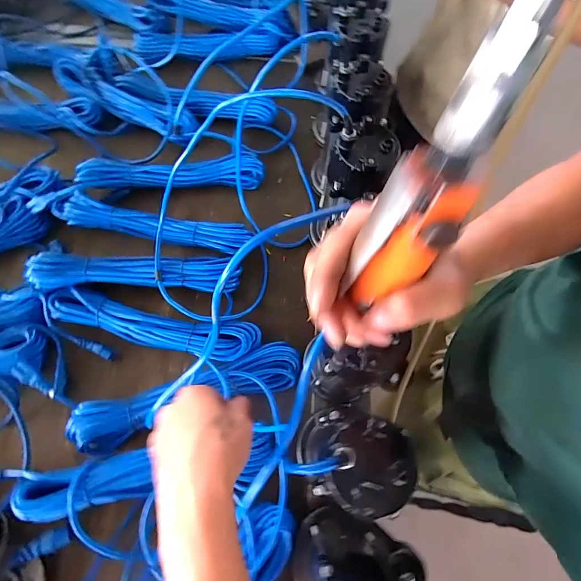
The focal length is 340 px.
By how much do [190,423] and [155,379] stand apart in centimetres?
36.7

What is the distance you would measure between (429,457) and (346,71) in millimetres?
573

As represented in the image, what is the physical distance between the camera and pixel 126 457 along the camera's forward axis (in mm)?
486

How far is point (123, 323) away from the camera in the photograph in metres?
0.557

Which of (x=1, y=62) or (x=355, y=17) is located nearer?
(x=355, y=17)

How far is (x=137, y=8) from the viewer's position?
87.8cm

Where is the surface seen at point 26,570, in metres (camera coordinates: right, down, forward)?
(-0.351, 0.372, 0.445)

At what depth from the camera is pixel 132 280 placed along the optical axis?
1.939 feet

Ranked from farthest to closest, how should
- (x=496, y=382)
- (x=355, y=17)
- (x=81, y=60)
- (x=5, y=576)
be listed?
(x=81, y=60) → (x=355, y=17) → (x=5, y=576) → (x=496, y=382)

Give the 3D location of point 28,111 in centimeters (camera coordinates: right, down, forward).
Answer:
(-56.8, -38.6, 74.2)

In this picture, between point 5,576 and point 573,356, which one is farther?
point 5,576

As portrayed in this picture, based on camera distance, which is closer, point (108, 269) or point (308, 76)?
point (108, 269)

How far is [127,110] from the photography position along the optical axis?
735mm

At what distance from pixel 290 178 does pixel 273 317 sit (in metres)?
0.326

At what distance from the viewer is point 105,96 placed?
74.1 cm

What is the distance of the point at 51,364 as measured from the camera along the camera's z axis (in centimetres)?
54.9

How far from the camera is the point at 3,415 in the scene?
544 millimetres

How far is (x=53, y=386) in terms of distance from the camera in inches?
20.73

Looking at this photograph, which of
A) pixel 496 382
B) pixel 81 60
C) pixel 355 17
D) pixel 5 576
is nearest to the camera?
pixel 496 382

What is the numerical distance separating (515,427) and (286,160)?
65.4cm

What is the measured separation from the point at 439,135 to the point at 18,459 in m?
0.701

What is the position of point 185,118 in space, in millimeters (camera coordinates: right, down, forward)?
(-217, -355, 708)

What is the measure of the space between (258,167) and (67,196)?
358mm
